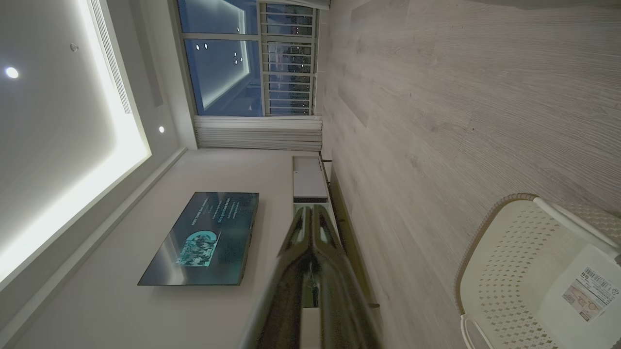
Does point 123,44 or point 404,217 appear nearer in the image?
point 404,217

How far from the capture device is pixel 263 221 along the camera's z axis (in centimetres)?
249.2

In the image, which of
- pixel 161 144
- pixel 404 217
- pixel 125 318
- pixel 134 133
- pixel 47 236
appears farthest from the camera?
pixel 161 144

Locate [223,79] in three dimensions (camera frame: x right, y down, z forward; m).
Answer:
(-1.443, -1.605, 4.047)

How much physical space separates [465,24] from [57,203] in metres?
3.404

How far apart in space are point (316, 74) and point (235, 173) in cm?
213.7

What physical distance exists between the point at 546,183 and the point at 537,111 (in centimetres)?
15.3

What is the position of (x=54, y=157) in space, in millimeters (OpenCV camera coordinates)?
(-2513, -171, 2299)

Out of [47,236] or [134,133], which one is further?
[134,133]

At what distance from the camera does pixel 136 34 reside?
124.88 inches

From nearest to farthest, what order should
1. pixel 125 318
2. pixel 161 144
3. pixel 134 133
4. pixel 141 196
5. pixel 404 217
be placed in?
pixel 404 217 → pixel 125 318 → pixel 141 196 → pixel 134 133 → pixel 161 144

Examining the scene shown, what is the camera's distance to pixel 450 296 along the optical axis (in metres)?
0.790

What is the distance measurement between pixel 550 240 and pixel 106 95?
403.2 cm

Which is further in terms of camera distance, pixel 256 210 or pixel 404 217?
pixel 256 210

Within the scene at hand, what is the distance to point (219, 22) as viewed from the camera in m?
3.706

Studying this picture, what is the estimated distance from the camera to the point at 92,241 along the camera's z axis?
2217mm

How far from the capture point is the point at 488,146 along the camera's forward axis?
0.636 meters

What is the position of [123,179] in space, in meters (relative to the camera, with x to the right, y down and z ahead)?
(-2.242, 0.051, 2.886)

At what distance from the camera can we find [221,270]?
6.025ft

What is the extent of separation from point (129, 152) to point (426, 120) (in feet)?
12.129

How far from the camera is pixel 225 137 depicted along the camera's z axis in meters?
4.052

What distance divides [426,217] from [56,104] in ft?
11.276

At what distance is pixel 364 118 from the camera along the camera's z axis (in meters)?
1.771
